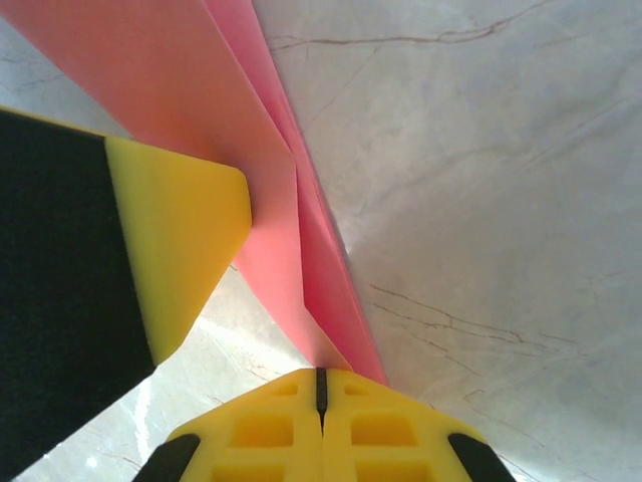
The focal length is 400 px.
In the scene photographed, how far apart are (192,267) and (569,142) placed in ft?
0.208

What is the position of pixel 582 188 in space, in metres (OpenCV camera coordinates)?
(0.043, -0.009, 0.063)

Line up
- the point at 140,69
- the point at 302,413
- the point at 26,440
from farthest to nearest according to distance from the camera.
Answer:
the point at 140,69, the point at 302,413, the point at 26,440

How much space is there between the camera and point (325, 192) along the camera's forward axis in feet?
0.271

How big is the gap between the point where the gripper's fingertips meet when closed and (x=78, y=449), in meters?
0.159

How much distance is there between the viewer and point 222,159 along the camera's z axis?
8.9 centimetres

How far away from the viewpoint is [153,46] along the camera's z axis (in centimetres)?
8.6

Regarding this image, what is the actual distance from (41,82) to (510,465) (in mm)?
153

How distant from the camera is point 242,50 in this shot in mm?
78

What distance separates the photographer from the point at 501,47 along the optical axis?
61 mm

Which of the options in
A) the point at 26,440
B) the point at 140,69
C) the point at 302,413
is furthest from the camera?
the point at 140,69

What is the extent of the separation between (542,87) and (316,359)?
74mm

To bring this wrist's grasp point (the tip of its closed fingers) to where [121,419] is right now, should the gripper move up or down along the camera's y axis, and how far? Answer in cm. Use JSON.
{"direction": "down", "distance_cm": 3.5}

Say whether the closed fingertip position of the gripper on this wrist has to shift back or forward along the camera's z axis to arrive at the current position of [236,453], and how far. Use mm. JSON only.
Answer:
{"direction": "back", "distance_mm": 35}

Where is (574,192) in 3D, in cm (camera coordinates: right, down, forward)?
(4.2, -0.8, 6.3)

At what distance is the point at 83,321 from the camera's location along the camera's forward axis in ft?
0.168

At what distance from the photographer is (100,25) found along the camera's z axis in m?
0.091

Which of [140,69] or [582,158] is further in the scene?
[140,69]

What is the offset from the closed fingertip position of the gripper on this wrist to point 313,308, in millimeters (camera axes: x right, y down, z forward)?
(-2, -19, 0)

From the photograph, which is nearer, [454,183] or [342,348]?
[454,183]

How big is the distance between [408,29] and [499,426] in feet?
0.266

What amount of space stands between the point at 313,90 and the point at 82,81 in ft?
0.217

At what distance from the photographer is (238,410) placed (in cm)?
7.0

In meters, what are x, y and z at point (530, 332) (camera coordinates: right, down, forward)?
(0.041, 0.017, 0.074)

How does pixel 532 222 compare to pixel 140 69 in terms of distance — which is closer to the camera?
pixel 532 222

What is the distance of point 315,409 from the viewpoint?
0.070 m

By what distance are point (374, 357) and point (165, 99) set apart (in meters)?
0.077
